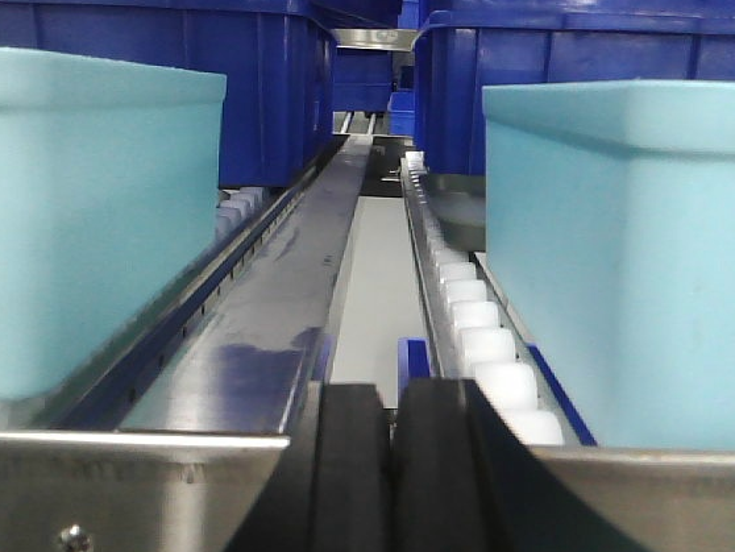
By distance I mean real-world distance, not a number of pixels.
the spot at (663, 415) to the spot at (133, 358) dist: 20.2 cm
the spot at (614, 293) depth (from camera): 19.7 cm
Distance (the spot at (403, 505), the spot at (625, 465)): 11.4 cm
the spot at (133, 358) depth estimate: 27.6 cm
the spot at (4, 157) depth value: 20.0 cm
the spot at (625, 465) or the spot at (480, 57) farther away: the spot at (480, 57)
